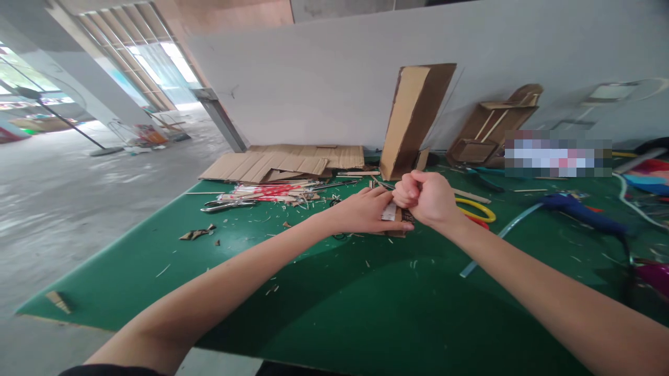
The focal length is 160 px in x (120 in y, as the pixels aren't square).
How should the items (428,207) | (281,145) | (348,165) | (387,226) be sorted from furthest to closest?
(281,145)
(348,165)
(387,226)
(428,207)

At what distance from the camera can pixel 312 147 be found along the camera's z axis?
0.59 meters

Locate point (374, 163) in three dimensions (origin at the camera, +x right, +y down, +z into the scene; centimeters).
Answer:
(13.4, -10.4, 52.5)

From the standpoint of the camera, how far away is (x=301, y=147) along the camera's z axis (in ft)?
1.95

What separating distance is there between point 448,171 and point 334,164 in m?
0.33

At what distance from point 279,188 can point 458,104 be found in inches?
21.78

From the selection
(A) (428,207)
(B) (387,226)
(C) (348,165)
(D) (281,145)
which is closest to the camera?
(A) (428,207)

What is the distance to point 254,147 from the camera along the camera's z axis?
62.9 centimetres

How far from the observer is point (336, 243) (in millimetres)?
297

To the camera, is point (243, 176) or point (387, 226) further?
point (243, 176)

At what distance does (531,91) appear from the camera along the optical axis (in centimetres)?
33.3

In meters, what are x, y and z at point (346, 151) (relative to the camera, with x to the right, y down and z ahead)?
(0.045, -0.163, 0.545)

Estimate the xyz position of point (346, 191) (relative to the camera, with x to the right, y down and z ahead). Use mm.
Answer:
(36, 9, 424)

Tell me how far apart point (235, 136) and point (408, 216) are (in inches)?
25.45

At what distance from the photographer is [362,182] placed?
1.481 feet

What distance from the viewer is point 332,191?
426 millimetres

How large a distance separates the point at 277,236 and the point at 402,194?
0.636ft

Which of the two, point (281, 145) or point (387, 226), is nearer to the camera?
point (387, 226)

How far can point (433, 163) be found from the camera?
1.640ft

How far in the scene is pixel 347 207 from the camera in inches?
9.98

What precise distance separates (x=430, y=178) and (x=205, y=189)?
0.56m

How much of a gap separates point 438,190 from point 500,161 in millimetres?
439

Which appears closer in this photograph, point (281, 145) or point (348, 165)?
point (348, 165)
